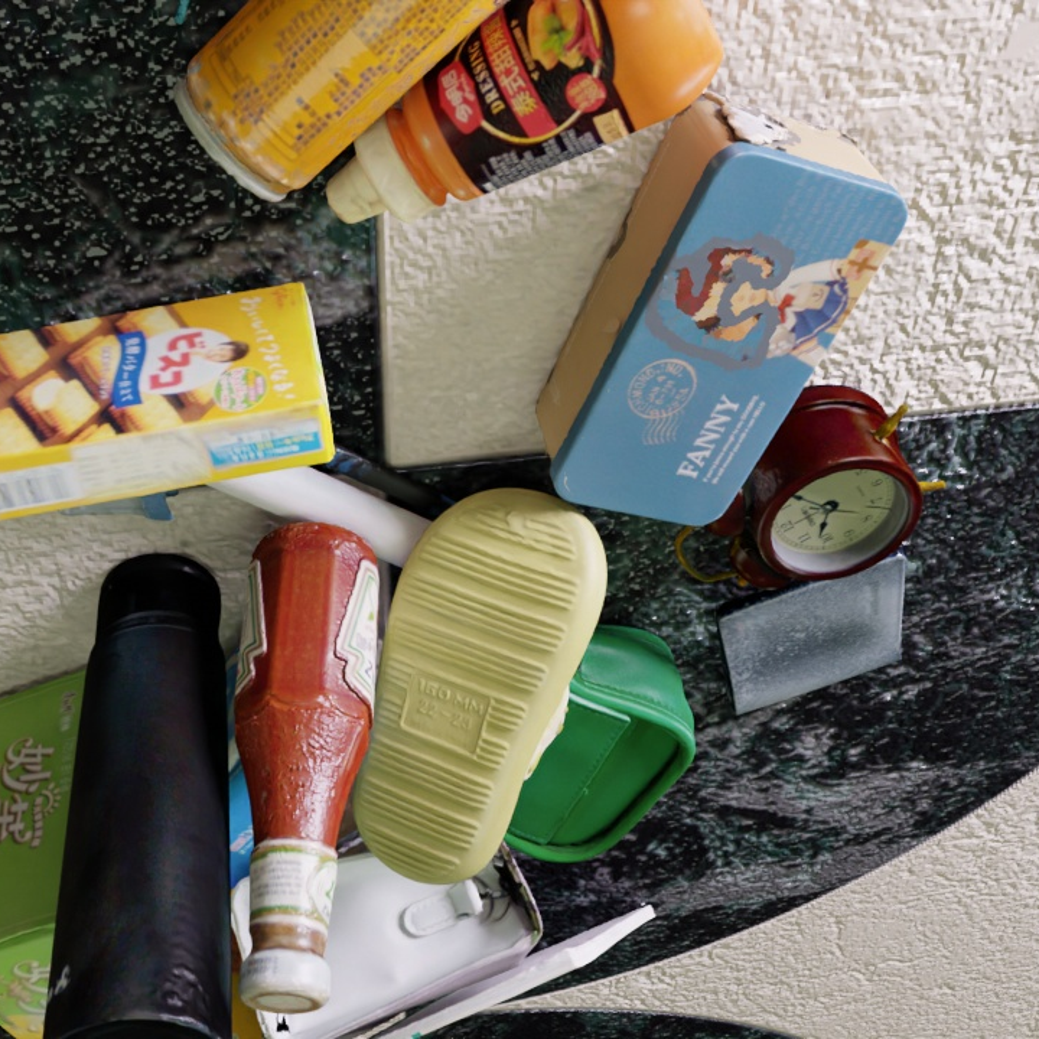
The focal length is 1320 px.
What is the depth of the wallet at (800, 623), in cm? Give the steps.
Edges: (726, 662), (903, 608)
Real size ≈ 9.7 cm
Size in pixels = √((903 - 726)² + (662 - 608)²) = 185 px
Distance = focal length · real size / size in pixels = 1320 · 9.7 / 185 = 69.2 cm
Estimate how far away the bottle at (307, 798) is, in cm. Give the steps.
Edges: (319, 523), (279, 1012)
Real size ≈ 20.4 cm
Size in pixels = √((319 - 279)² + (1012 - 523)²) = 491 px
Distance = focal length · real size / size in pixels = 1320 · 20.4 / 491 = 54.8 cm
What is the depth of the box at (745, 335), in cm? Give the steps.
Edges: (814, 127), (620, 513)
Real size ≈ 18.0 cm
Size in pixels = √((814 - 620)² + (513 - 127)²) = 432 px
Distance = focal length · real size / size in pixels = 1320 · 18.0 / 432 = 55.0 cm
